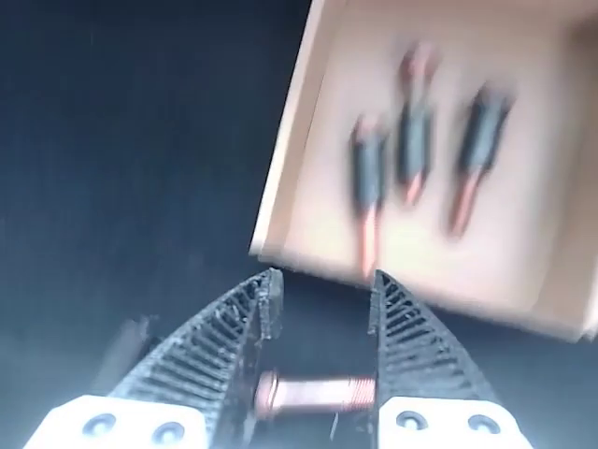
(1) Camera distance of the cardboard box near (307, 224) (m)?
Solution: 0.238 metres.
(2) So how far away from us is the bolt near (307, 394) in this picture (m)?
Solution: 0.220 metres.
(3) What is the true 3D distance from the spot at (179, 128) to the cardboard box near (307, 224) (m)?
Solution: 0.107 metres.
